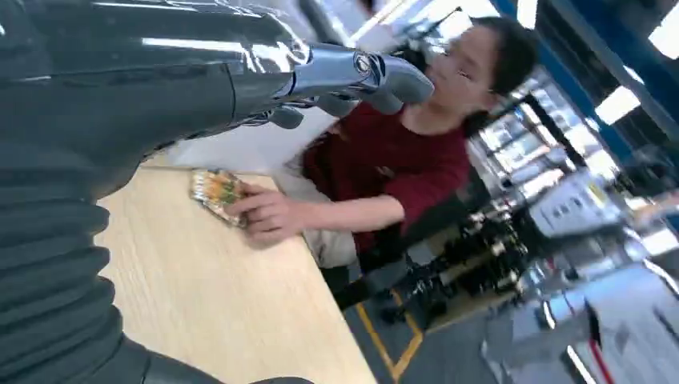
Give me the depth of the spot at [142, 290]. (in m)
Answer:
0.331 m.
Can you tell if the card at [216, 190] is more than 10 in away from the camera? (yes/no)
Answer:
yes
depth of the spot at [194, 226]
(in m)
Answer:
Depth: 0.431 m.
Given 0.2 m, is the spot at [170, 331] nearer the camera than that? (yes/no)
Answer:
no
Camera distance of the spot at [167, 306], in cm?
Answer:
Around 34.4 cm.
